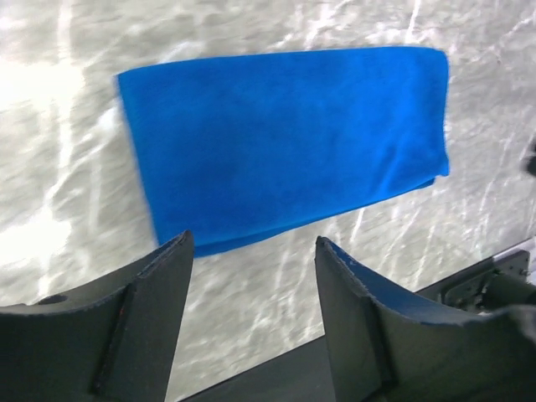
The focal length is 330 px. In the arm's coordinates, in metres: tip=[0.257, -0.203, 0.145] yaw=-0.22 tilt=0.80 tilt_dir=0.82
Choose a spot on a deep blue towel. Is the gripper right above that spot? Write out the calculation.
Deep blue towel: at (257, 146)
Where the gripper would land: (185, 194)
Offset right in the image ≈ 0.061 m
Offset up in the image ≈ 0.037 m
Image right, in the arm's axes = (cos(yaw), sin(yaw)) = (cos(-0.22), sin(-0.22)) = (0.976, -0.218)
Image up, in the arm's axes = (-sin(yaw), cos(yaw)) = (0.218, 0.976)
Move = offset right × image right + offset up × image up = 0.061 × (0.976, -0.218) + 0.037 × (0.218, 0.976) = (0.068, 0.023) m
Goal = tip + move = (0.257, -0.203) + (0.068, 0.023) = (0.325, -0.180) m
Length of the move = √(0.068² + 0.023²) = 0.072 m
Lined up (within 0.02 m)? 0.072 ≥ 0.02, so no
